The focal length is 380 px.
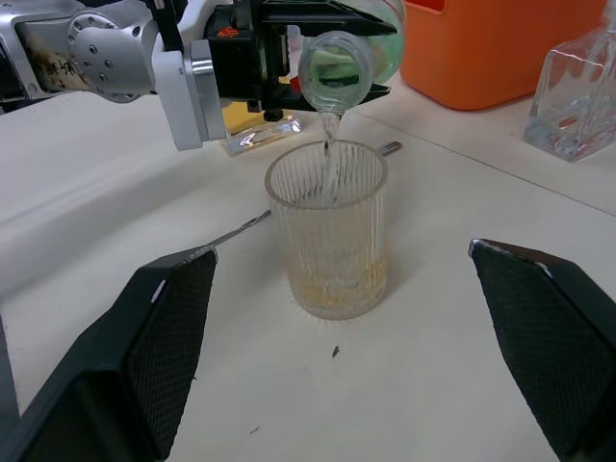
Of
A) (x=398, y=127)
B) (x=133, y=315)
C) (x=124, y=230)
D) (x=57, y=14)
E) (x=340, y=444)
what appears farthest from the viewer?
(x=398, y=127)

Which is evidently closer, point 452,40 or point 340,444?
point 340,444

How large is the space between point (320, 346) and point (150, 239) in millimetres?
180

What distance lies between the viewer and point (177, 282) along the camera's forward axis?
7.5 cm

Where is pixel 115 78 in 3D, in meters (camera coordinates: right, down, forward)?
(-0.122, -0.095, 0.240)

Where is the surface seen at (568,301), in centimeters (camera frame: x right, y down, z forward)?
(4.6, 1.3, 6.6)

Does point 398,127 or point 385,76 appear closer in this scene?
point 385,76

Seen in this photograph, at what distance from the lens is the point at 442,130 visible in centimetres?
40.1

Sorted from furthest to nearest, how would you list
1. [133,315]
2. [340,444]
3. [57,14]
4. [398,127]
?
[398,127] > [57,14] > [340,444] > [133,315]

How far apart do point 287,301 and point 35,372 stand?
0.167m

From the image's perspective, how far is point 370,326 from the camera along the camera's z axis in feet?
0.780

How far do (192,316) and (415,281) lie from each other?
20.2 centimetres

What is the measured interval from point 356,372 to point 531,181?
0.231 m

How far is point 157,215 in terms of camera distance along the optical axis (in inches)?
13.67

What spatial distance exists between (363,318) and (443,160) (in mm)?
195

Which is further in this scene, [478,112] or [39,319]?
[478,112]

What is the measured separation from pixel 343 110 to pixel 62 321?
24.4cm

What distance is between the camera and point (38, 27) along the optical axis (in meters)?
0.230

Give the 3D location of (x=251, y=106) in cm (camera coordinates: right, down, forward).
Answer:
(-3.8, -8.2, 25.4)

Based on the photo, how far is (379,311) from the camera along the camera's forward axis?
0.245 m

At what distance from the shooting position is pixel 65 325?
26.4cm

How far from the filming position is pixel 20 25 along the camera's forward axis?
0.756 feet

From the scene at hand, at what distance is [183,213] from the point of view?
344 mm
